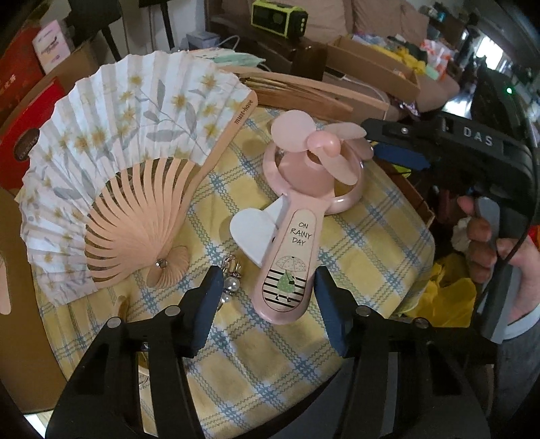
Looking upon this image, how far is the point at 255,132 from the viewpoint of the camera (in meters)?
0.183

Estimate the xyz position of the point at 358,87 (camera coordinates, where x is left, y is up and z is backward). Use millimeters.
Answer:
(-303, 436, -546)

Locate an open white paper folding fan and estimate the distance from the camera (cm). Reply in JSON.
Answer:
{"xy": [111, 169], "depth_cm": 11.3}

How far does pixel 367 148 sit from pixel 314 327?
0.161 meters

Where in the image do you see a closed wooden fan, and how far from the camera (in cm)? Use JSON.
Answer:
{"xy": [304, 91], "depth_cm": 17.6}

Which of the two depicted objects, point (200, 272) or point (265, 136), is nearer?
point (200, 272)

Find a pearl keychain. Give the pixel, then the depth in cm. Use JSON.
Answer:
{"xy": [231, 280], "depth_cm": 12.6}

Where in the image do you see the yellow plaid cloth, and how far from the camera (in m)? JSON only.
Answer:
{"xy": [257, 355], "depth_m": 0.109}

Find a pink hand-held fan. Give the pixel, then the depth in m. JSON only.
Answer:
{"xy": [297, 233], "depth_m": 0.123}

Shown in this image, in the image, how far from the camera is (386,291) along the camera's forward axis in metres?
0.128

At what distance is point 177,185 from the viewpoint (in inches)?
4.81

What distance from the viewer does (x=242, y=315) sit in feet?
0.394

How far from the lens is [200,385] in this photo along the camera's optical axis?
0.319ft

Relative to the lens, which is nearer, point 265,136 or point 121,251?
point 121,251

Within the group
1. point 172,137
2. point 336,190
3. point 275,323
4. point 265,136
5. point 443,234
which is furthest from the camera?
point 443,234

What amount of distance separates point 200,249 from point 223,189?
5.0 centimetres

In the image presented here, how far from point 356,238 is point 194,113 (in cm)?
15.0

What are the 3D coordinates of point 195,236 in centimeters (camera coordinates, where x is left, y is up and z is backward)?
(5.1, -1.3, -14.0)

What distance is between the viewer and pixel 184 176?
0.405 ft

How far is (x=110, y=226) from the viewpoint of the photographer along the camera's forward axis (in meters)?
0.113

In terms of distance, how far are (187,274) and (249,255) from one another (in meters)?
0.046

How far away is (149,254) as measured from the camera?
119 millimetres
